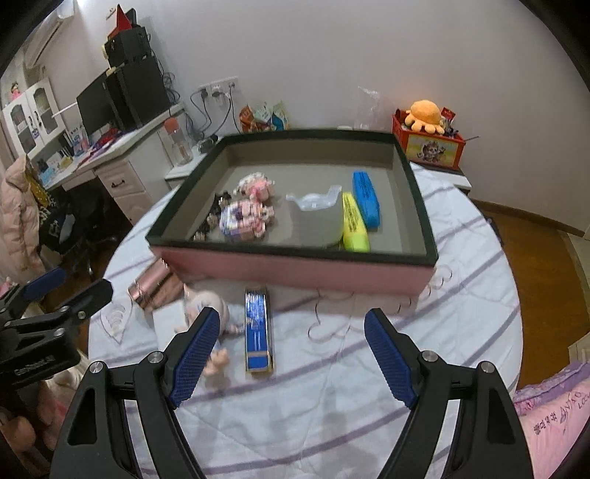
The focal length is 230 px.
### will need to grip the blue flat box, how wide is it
About 22 mm.

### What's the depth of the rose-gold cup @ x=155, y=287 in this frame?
About 199 mm.

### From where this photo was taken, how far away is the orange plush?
About 719 mm.

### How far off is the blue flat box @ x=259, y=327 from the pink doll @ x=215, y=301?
About 43 mm.

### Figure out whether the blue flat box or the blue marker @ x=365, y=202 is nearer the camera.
The blue flat box.

